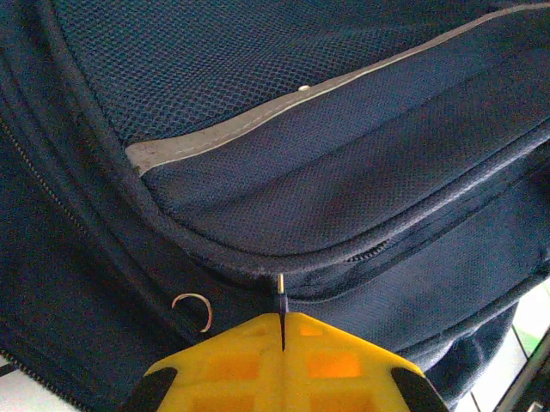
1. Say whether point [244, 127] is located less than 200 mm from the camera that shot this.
Yes.
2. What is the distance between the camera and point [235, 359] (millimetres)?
71 mm.
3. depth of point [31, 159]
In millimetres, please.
104 mm.
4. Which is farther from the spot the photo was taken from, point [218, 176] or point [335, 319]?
Point [335, 319].
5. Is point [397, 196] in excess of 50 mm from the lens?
Yes.
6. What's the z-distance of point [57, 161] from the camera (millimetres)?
105 mm.
